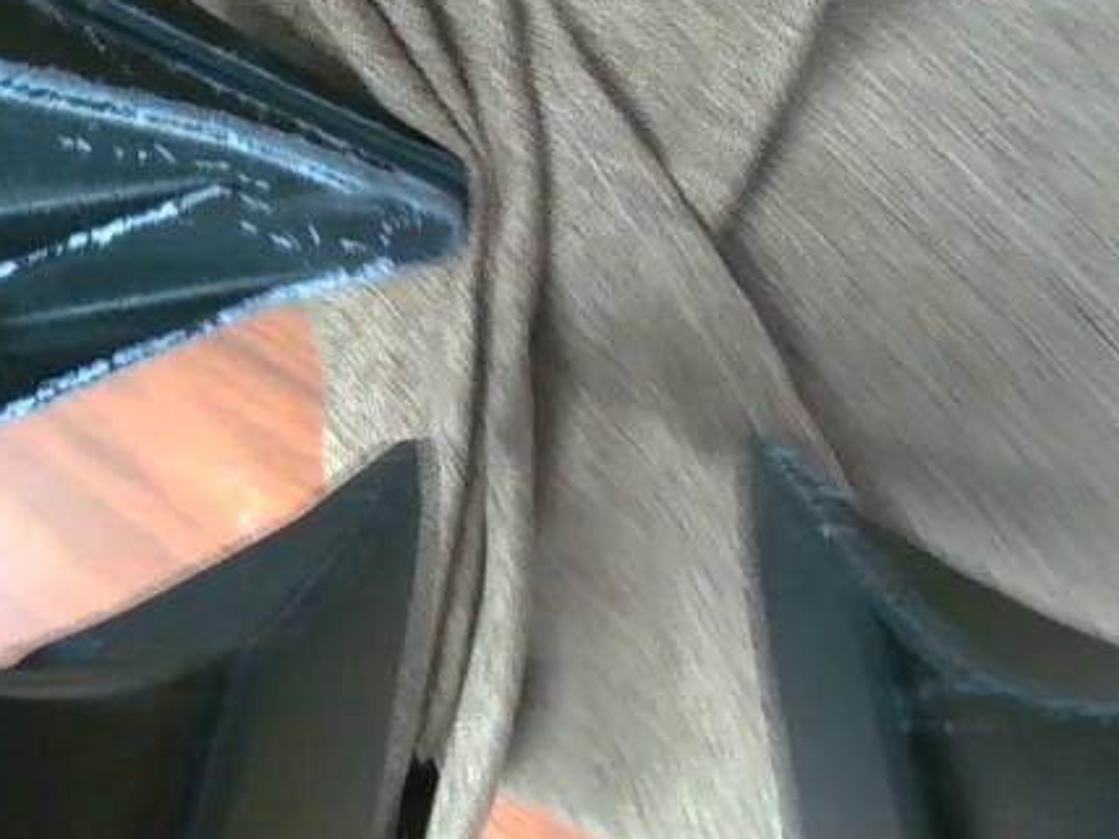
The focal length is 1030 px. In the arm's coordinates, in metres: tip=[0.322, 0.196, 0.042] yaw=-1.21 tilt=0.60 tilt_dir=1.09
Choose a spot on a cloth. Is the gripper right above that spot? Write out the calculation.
Cloth: at (905, 64)
Where the gripper would land: (654, 378)
Error right in the picture ≈ 0.034 m
Error up in the picture ≈ 0.054 m
Picture right, in the arm's axes = (cos(yaw), sin(yaw)) = (cos(-1.21), sin(-1.21)) = (0.353, -0.936)
Picture up, in the arm's axes = (-sin(yaw), cos(yaw)) = (0.936, 0.353)
Move = error right × picture right + error up × picture up = 0.034 × (0.353, -0.936) + 0.054 × (0.936, 0.353) = (0.063, -0.013) m
Target = tip + move = (0.322, 0.196) + (0.063, -0.013) = (0.385, 0.183) m
Distance to move = √(0.063² + (-0.013)²) = 0.064 m
Lined up (within 0.02 m)? 0.064 ≥ 0.02, so no
